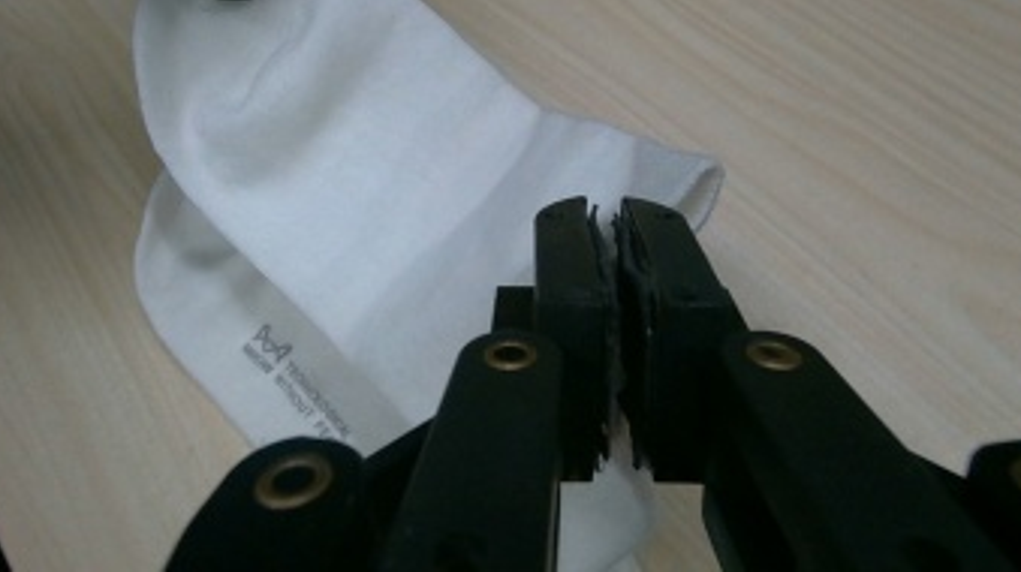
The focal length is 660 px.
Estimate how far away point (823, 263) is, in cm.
19.8
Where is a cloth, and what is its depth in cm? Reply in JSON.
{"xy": [368, 164], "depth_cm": 17.2}
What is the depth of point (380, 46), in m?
0.176
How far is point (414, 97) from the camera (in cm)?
17.3
